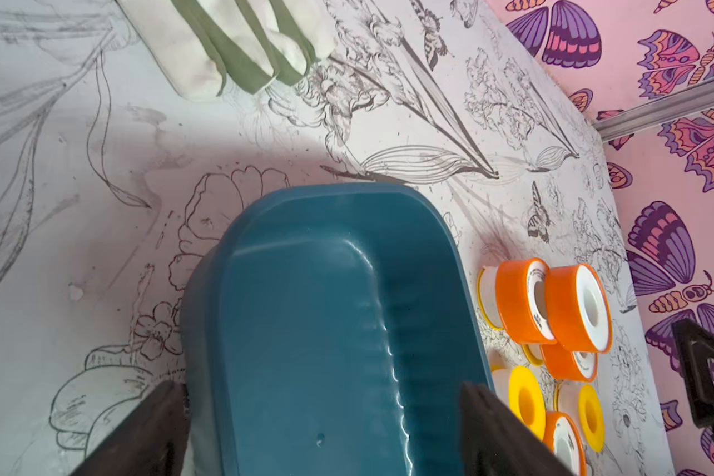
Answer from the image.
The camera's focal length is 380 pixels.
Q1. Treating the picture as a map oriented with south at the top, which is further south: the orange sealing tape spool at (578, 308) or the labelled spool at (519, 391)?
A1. The orange sealing tape spool.

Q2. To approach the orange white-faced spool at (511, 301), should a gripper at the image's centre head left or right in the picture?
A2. Right.

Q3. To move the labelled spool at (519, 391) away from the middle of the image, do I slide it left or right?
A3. Right.

